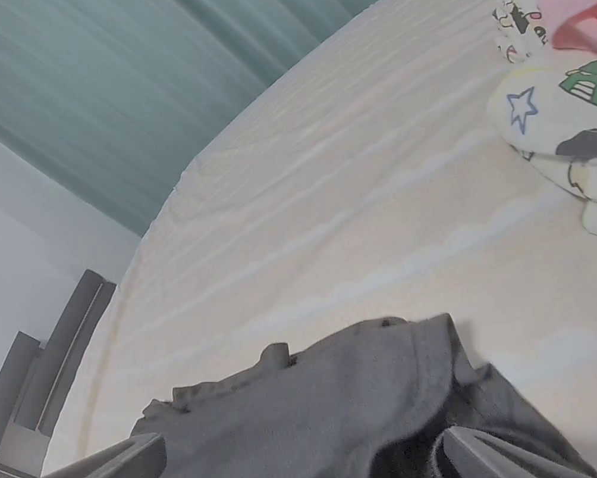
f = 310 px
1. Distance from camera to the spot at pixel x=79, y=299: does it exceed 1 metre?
Yes
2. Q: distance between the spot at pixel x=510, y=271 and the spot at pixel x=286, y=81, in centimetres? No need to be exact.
About 98 centimetres
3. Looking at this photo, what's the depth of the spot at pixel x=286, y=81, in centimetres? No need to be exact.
About 95 centimetres
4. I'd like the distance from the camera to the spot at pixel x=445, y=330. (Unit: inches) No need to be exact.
About 4 inches
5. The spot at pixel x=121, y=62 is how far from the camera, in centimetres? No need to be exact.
About 142 centimetres
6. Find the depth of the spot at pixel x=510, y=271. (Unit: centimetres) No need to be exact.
About 13 centimetres
